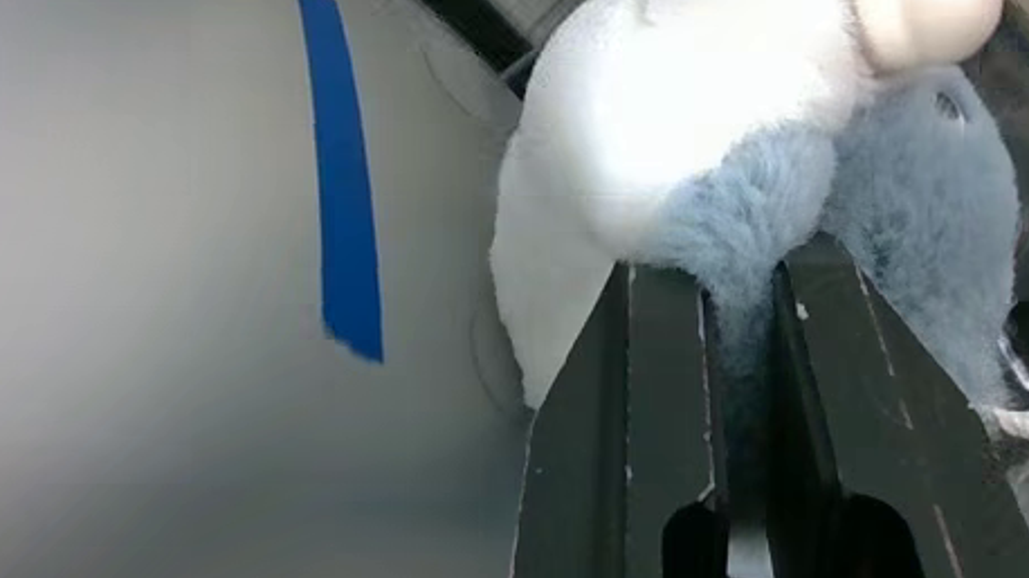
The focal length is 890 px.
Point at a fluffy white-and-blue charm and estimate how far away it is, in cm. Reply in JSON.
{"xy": [693, 104], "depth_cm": 9.0}
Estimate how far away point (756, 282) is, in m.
0.082
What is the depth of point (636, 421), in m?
0.066
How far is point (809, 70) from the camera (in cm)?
9.5
